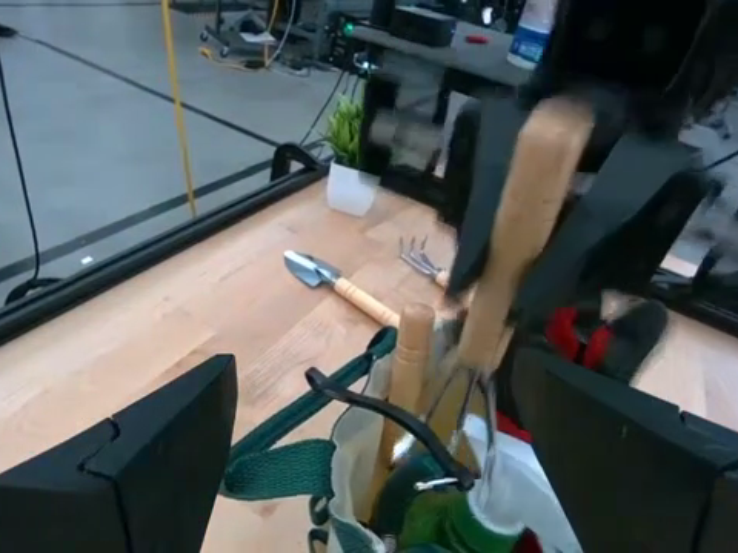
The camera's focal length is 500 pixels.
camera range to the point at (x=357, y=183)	0.649 meters.
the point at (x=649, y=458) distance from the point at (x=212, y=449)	0.069 meters.
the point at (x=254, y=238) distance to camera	0.576 meters.
